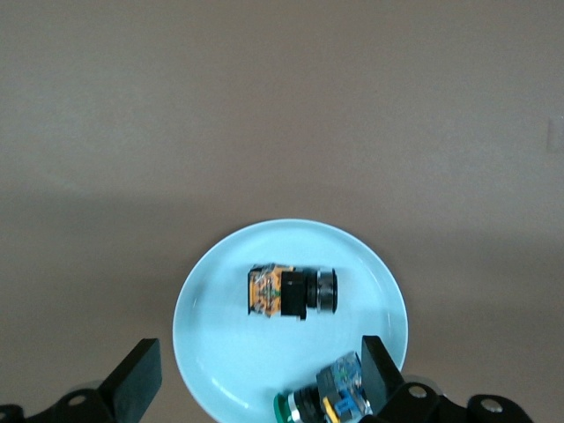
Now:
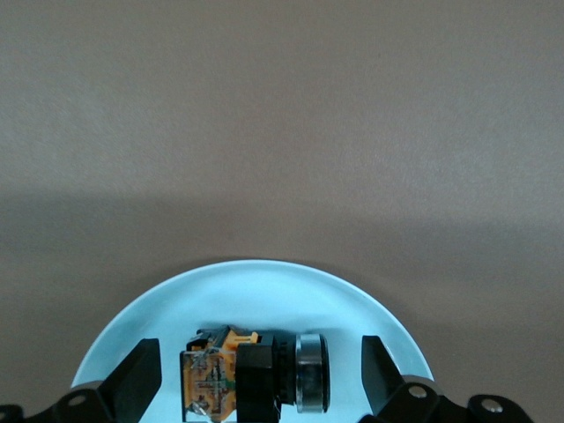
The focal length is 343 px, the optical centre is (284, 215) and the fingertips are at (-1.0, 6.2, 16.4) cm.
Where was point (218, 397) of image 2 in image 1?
[270, 300]
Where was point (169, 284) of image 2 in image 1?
[238, 234]
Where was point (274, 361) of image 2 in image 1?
[304, 281]
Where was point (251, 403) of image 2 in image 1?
[289, 304]
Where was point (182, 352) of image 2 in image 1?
[249, 273]
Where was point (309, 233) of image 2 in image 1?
[327, 205]
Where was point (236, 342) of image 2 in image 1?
[281, 269]
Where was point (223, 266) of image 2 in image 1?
[272, 223]
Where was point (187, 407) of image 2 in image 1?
[251, 306]
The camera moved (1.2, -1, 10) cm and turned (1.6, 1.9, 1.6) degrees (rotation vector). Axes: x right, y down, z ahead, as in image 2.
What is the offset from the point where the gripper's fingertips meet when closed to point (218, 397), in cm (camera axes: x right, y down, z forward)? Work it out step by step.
Same point in image 1: (270, 300)
Lens distortion: small
With the camera's turn undone = (270, 300) rotated by (-1.6, -1.9, -1.6) degrees = (261, 311)
Shift in y = 311 - 397 = -86 px
Pixels from centre = 311 - 215 = 96 px
Depth = (focal length * move down - pixels from centre * move ahead) / shift = (343 * (-1) - 96 * 10) / (-86) = (-343 - 960) / (-86) = -1303 / (-86) = 15.2 cm
Right of the camera = (x - centre x) * depth / focal length = (218 - 284) * 15.2 / 343 = -2.9 cm
Down from the camera = (y - centre y) * depth / focal length = (397 - 215) * 15.2 / 343 = 8.1 cm
From the fingertips = (right, down, depth) - fingertips = (-2.9, 8.1, 15.2) - (-1.0, 6.2, 16.4) = (-1.9, 1.9, -1.2) cm
Between the fingers? maybe
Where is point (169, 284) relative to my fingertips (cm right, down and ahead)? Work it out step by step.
Same point in image 1: (238, 234)
Lens distortion: small
With the camera's turn undone = (238, 234) rotated by (-1.6, -1.9, -1.6) degrees = (227, 245)
Shift in x = 227 - 169 = 58 px
Pixels from centre = 227 - 284 = -57 px
Depth = (focal length * move right - pixels from centre * move ahead) / shift = (343 * 1.2 - (-57) * 10) / 58 = (411.6 - (-570)) / 58 = 981.6 / 58 = 16.9 cm
Right of the camera = (x - centre x) * depth / focal length = (169 - 284) * 16.9 / 343 = -5.7 cm
Down from the camera = (y - centre y) * depth / focal length = (284 - 215) * 16.9 / 343 = 3.4 cm
From the fingertips = (right, down, depth) - fingertips = (-5.7, 3.4, 16.9) - (-1.0, 6.2, 16.4) = (-4.7, -2.8, 0.5) cm
Between the fingers? no
